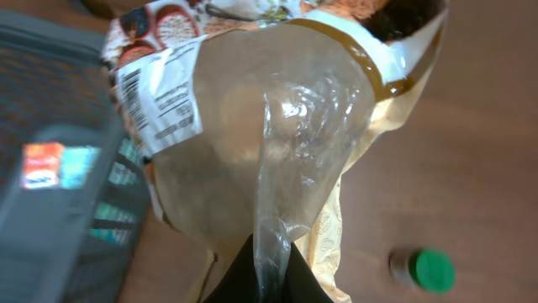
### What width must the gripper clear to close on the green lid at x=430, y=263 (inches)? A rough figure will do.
I'd put it at 3 in.

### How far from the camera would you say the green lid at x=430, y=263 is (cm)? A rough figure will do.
Close to 44 cm.

